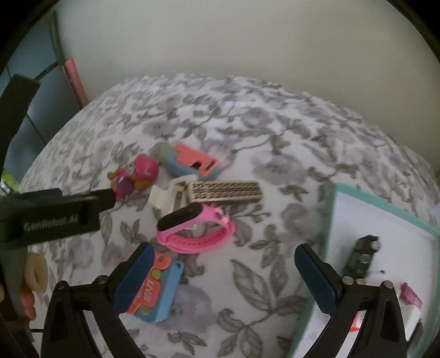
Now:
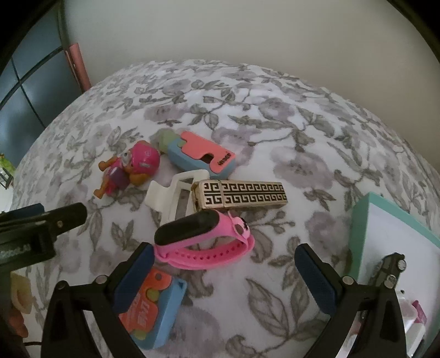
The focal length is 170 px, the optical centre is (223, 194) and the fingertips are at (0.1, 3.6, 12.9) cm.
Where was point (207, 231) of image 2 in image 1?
[193, 218]
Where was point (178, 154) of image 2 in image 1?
[173, 163]
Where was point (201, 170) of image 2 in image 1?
[192, 175]
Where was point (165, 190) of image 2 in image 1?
[164, 193]
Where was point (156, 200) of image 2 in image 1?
[157, 201]
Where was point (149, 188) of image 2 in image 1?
[151, 192]
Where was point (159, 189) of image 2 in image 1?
[159, 192]
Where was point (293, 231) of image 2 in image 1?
[270, 220]
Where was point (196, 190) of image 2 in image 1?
[186, 190]
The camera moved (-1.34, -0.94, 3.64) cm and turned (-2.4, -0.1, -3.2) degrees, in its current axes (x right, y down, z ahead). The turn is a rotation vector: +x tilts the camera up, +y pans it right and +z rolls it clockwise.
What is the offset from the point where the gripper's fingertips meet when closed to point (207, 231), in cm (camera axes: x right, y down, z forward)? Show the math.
In image 1: (193, 218)
Lens distortion: small
Without the rotation = (193, 218) rotated by (2.4, 0.1, 3.2) degrees = (192, 209)
Parallax in y = 209 − 231 = -22 px
Pixels from centre = 209 − 194 = 15 px
Depth = (focal length × move down − pixels from centre × move ahead) ÷ parallax = (170 × (-0.94) − 15 × 3.64) ÷ (-22) = (-159.8 − 54.6) ÷ (-22) = -214.4 ÷ (-22) = 9.7 cm
Right of the camera = (x − centre x) × depth ÷ focal length = (207 − 223) × 9.7 ÷ 170 = -0.9 cm
Down from the camera = (y − centre y) × depth ÷ focal length = (231 − 194) × 9.7 ÷ 170 = 2.1 cm
Offset = (right, down, depth) − fingertips = (-0.9, 2.1, 9.7) − (0.1, 3.6, 12.9) = (-1.0, -1.5, -3.2) cm
If I closed now, would that point be between the fingertips? no
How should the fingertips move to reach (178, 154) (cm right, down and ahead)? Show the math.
In image 1: (173, 163)
Lens distortion: small
Without the rotation = (173, 163) rotated by (2.4, 0.1, 3.2) degrees = (175, 153)
Parallax in x = 175 − 178 = -3 px, too small to triangulate
Depth ≈ 16.3 cm
Right of the camera ≈ -4.5 cm
Down from the camera ≈ -4.0 cm
Offset = (right, down, depth) − fingertips = (-4.5, -4.0, 16.3) − (0.1, 3.6, 12.9) = (-4.6, -7.6, 3.4) cm
If I closed now, would that point be between the fingertips? no
